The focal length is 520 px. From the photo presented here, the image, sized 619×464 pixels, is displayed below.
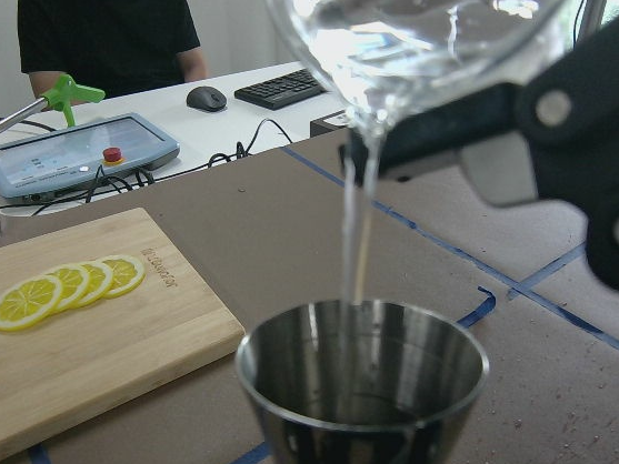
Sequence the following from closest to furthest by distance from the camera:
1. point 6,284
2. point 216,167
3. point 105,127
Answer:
point 6,284 → point 216,167 → point 105,127

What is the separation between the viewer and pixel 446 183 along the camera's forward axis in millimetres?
648

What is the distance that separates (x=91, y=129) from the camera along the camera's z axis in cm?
100.3

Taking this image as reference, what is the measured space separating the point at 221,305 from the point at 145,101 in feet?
3.076

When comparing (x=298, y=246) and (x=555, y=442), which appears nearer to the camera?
(x=555, y=442)

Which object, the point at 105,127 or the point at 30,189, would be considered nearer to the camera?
the point at 30,189

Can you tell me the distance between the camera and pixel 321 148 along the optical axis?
740mm

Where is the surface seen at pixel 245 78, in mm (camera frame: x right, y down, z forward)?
(-171, -408, 1369)

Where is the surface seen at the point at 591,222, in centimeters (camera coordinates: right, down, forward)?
(6.5, -0.2, 11.8)

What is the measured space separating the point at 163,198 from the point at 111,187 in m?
0.293

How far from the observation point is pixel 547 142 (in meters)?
0.117

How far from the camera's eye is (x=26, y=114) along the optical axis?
0.946m

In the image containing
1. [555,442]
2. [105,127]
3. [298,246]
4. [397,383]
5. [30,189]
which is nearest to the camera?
[397,383]

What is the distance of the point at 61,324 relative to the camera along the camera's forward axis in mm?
409

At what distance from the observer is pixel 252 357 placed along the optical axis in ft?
0.559

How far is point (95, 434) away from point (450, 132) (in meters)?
0.317

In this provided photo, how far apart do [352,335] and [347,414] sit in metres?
0.029

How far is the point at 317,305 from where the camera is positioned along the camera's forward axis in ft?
0.627

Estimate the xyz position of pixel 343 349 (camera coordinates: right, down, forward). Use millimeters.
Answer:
(13, 43, 189)

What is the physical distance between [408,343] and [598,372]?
282mm

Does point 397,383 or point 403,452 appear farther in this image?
point 397,383

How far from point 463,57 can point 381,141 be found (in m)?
0.034

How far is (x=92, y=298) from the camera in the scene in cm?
42.7
